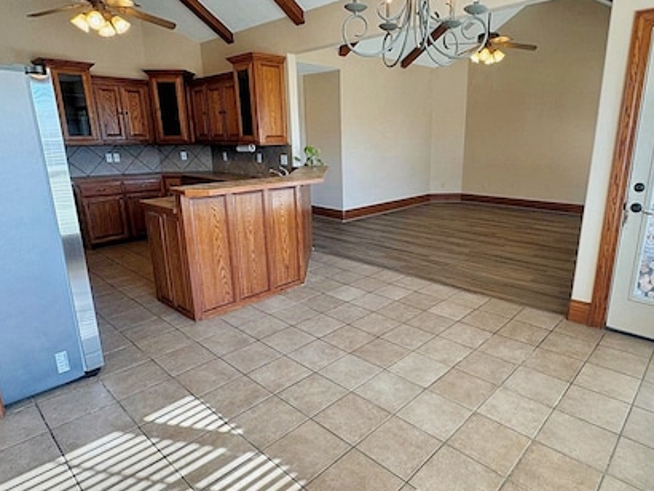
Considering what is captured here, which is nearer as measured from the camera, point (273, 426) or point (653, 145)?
point (273, 426)

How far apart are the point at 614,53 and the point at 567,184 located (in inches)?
191

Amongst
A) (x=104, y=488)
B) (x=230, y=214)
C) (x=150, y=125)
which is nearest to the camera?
(x=104, y=488)

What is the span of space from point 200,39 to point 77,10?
2.96 m

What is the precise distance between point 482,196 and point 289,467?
7334 mm

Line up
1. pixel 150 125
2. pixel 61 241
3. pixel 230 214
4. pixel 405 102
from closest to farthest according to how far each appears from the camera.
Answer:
pixel 61 241 < pixel 230 214 < pixel 150 125 < pixel 405 102

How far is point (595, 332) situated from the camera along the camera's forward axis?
286cm

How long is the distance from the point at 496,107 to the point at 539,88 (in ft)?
2.71

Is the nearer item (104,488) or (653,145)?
(104,488)

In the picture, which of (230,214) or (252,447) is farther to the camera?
(230,214)

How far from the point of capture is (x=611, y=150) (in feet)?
8.69

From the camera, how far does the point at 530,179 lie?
23.9ft

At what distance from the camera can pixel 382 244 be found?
5402 millimetres

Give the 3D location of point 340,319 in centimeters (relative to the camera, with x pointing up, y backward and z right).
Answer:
(-59, -327, 13)

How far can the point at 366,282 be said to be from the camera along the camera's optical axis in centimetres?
406

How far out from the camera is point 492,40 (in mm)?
4581

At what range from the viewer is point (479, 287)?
3804 mm

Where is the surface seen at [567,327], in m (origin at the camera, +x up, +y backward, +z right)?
(-0.62, -2.94, 1.82)

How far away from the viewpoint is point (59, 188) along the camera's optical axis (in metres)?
2.33

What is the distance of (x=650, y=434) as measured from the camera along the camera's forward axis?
1.87m

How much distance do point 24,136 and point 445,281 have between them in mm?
3367

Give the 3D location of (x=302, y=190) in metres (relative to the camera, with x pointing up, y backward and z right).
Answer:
(0.53, -4.02, -0.21)

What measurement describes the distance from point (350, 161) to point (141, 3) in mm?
3633
